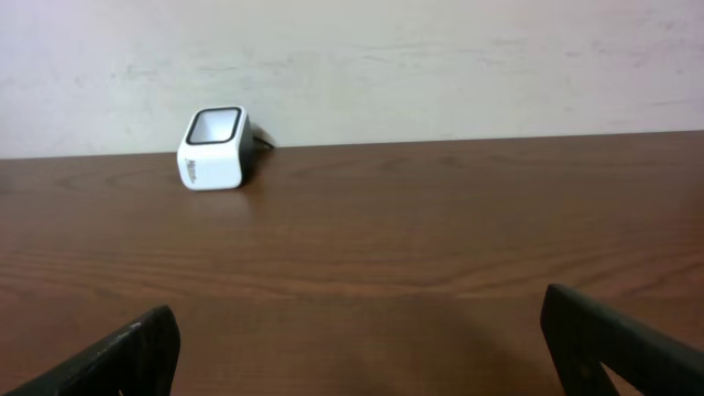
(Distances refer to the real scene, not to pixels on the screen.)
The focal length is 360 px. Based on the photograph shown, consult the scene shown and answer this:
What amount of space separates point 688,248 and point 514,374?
0.804 feet

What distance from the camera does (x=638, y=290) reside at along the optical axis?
303 mm

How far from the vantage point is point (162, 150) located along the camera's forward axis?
0.656 meters

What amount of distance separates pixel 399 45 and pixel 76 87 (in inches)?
21.63

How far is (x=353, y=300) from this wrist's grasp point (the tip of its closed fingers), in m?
0.231

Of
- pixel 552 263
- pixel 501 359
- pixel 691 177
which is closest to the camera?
pixel 501 359

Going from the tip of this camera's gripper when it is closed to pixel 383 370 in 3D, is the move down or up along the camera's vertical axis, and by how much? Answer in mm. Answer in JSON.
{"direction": "down", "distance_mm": 92}

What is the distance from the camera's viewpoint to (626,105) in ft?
1.831

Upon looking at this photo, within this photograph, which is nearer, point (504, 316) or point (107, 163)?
point (504, 316)

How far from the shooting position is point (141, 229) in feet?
1.460

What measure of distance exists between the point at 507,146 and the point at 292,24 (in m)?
0.385

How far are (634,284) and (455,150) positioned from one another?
0.313 metres

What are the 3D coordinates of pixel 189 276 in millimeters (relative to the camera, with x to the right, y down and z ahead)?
(-162, 82, 362)

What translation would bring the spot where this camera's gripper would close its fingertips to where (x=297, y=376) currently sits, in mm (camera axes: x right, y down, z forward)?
(-37, 97, 166)

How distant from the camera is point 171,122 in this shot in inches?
24.65

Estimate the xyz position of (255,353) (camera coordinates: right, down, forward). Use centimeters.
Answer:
(-7.3, 12.4, 28.0)

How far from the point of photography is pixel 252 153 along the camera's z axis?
58.1 cm

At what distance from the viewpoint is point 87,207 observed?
50.2cm

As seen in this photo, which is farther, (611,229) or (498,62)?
(498,62)

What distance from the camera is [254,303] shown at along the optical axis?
325 mm

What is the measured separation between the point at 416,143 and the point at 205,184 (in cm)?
34.1

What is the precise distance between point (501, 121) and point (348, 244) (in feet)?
1.200

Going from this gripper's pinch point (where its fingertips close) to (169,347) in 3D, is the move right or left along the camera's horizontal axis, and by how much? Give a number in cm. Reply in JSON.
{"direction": "left", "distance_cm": 4.6}

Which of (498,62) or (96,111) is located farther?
(96,111)

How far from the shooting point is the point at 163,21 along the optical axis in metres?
0.543

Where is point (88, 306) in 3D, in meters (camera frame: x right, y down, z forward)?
(-0.249, 0.105, 0.338)

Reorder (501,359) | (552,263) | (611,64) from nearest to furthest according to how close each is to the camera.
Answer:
(501,359)
(552,263)
(611,64)
